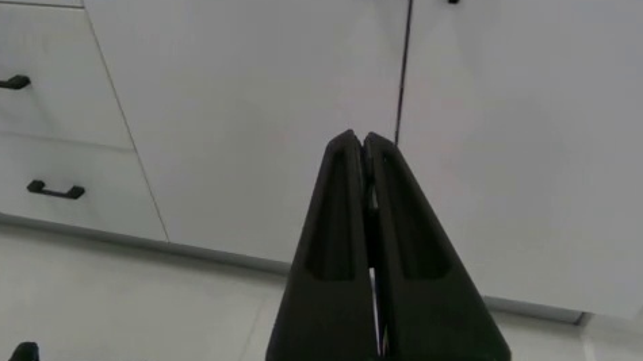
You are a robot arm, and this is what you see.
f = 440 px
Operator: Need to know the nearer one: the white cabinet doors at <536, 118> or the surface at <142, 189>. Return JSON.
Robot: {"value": "white cabinet doors at <536, 118>"}
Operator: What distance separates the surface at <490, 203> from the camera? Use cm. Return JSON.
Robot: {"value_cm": 55.6}
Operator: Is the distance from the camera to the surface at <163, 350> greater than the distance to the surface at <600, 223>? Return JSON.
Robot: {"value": true}
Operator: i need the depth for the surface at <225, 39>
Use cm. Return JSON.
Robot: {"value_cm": 50.4}
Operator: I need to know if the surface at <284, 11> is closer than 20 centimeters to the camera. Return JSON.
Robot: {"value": false}
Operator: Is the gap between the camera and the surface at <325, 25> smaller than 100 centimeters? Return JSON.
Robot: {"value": true}
